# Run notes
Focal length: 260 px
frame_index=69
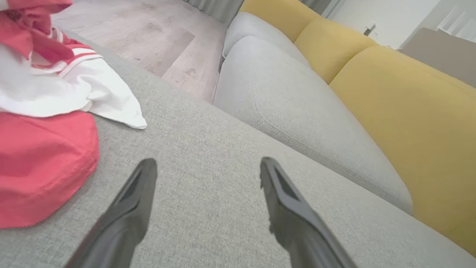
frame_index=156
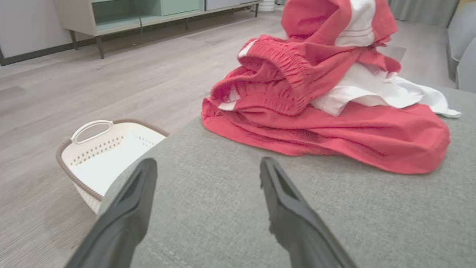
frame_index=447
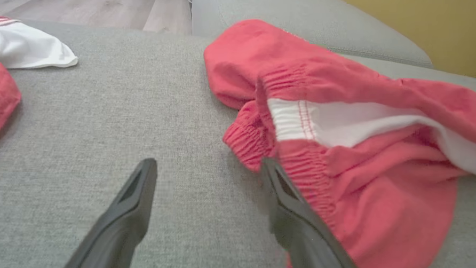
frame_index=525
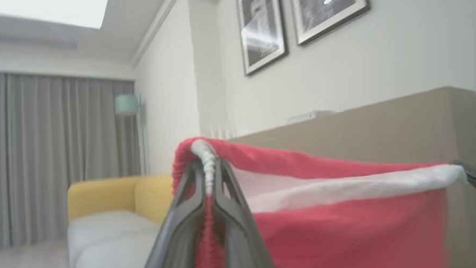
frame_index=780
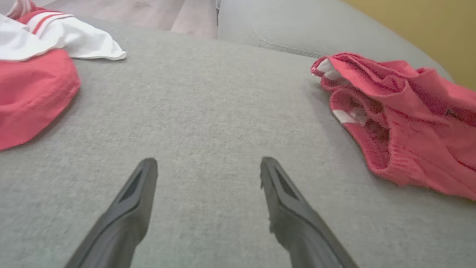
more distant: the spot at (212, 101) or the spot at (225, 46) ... the spot at (225, 46)
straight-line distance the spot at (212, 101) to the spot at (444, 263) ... 0.20 m
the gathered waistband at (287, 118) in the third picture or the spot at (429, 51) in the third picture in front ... the gathered waistband at (287, 118) in the third picture
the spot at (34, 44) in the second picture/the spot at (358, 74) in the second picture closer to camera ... the spot at (358, 74) in the second picture
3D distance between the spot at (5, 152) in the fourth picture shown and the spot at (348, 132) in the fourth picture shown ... 3.55 m
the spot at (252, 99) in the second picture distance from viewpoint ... 0.29 m
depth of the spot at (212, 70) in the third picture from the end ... 0.21 m
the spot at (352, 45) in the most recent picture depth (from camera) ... 0.65 m
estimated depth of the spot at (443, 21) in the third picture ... 0.73 m
